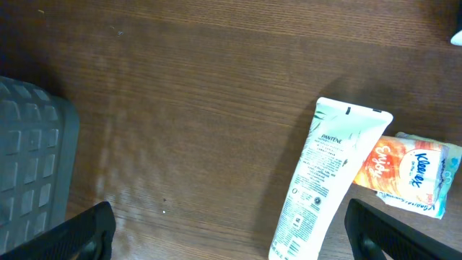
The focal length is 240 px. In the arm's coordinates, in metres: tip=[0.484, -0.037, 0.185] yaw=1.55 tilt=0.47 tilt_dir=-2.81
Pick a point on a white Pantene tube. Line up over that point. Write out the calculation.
White Pantene tube: pixel (349, 126)
Where the gripper would land: (257, 155)
Error right in the image ~ 0.091 m
Error up in the image ~ 0.037 m
Image right, in the arm's axes = (cos(yaw), sin(yaw)) = (cos(1.55), sin(1.55)) = (0.021, 1.000)
Image up, in the arm's axes = (-sin(yaw), cos(yaw)) = (-1.000, 0.021)
Move = error right * image right + error up * image up = 0.091 * (0.021, 1.000) + 0.037 * (-1.000, 0.021) = (-0.035, 0.092) m
Target = tip + move = (0.484, -0.037) + (-0.035, 0.092) = (0.449, 0.055) m
Length of the move = sqrt((-0.035)**2 + 0.092**2) = 0.098 m
Already lined up (within 0.02 m)? 0.098 >= 0.02, so no
